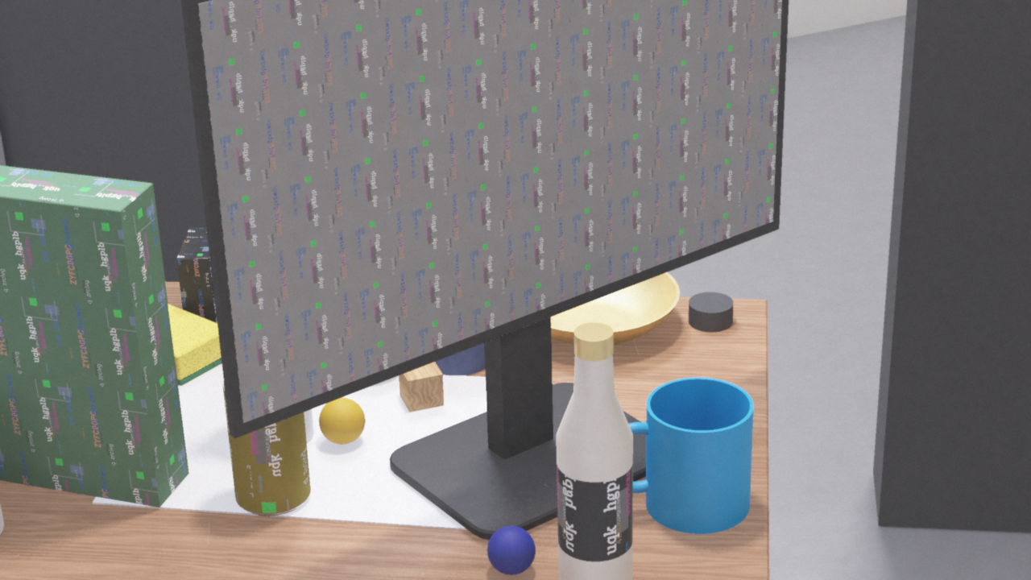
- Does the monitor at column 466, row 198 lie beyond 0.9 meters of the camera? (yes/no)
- yes
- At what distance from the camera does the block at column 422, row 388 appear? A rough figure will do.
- about 1.8 meters
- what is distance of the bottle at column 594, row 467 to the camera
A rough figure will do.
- about 1.5 meters
